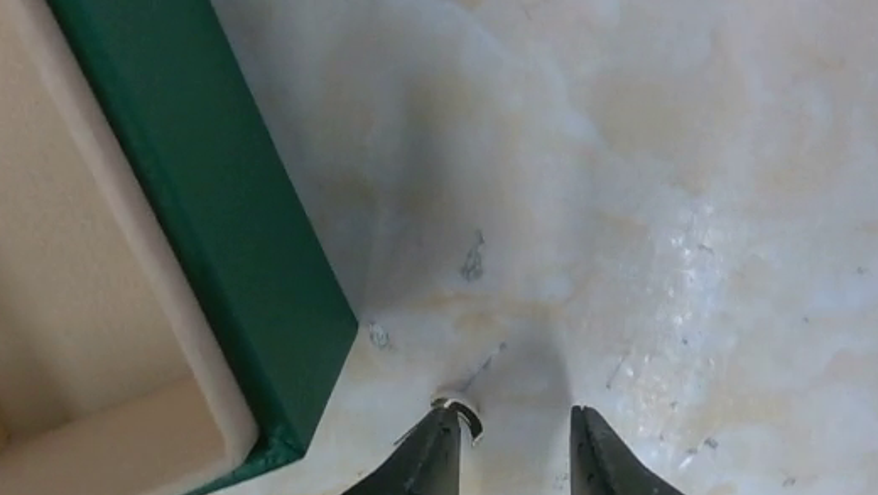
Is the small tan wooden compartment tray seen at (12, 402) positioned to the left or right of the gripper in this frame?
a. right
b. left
b. left
